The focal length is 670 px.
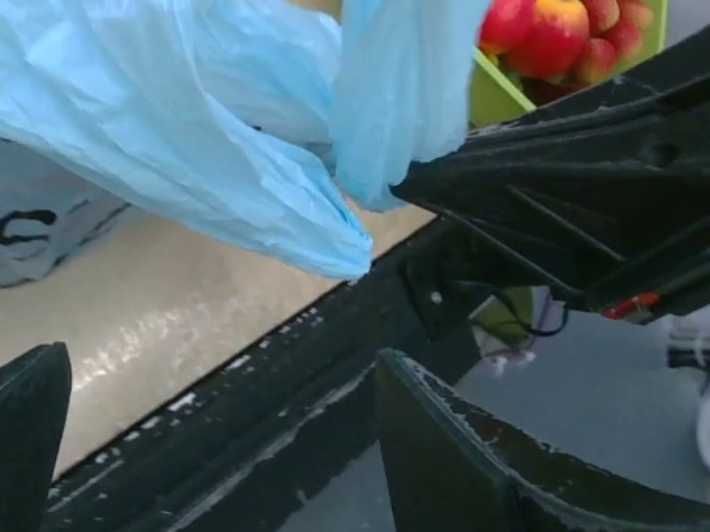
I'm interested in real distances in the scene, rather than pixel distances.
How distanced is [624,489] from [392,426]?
0.055m

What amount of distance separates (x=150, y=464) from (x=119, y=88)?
0.270 meters

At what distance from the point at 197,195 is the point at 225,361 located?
0.842 ft

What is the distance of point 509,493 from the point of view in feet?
0.257

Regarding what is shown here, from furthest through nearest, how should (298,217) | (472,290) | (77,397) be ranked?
(472,290) > (77,397) > (298,217)

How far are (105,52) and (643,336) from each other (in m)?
0.734

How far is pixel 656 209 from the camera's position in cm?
21.8

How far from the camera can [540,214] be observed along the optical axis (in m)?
0.234

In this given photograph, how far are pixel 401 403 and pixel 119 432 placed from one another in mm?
292

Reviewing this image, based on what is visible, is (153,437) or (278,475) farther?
(278,475)

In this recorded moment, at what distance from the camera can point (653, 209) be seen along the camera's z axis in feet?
0.715

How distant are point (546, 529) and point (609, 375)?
0.706m

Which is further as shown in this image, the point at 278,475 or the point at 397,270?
the point at 397,270

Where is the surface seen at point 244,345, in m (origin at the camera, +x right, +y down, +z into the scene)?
(-0.073, 0.051, 0.430)

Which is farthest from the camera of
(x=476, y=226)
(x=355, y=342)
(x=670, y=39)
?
(x=670, y=39)

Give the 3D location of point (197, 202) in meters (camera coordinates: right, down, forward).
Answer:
(-0.044, -0.018, 0.181)

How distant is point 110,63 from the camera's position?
0.543 feet

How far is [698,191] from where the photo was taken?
20.7cm

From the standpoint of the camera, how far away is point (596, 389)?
2.328ft

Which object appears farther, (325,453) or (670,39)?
(670,39)

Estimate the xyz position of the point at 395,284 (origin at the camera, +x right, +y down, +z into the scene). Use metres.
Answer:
(0.029, 0.014, 0.521)

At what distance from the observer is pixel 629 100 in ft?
0.711

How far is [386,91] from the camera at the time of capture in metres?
0.193
